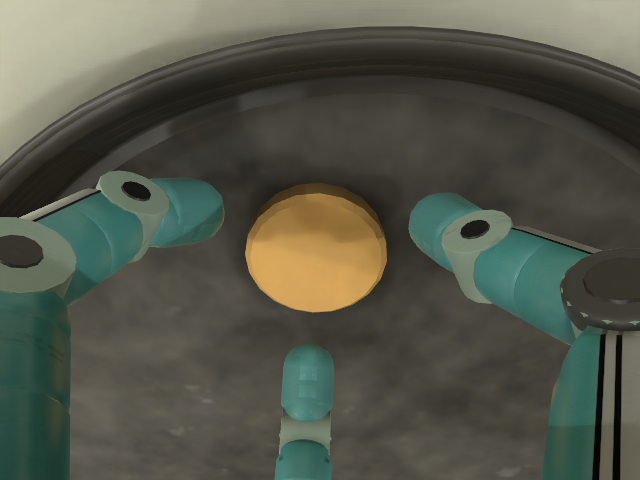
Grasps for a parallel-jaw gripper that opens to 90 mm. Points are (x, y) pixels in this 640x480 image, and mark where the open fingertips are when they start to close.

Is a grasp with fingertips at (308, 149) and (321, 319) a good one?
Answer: Yes

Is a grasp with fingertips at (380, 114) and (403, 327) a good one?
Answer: No

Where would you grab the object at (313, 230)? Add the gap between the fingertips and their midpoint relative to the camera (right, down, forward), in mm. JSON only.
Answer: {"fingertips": [[217, 240], [415, 248]], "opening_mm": 68, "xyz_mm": [-1, 2, 148]}

